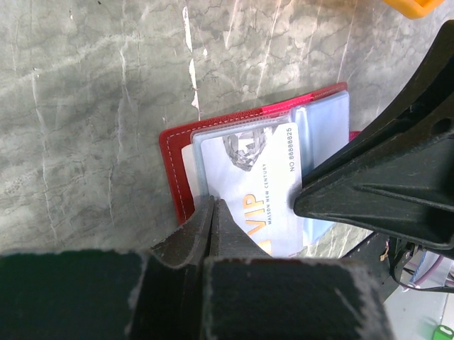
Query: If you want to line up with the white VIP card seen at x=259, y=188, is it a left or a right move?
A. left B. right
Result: B
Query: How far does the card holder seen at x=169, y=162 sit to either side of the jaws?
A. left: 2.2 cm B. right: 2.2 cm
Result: A
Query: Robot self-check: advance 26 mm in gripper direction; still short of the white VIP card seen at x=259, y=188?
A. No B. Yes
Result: A
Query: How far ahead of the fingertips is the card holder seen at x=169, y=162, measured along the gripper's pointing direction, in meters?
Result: 0.008 m.
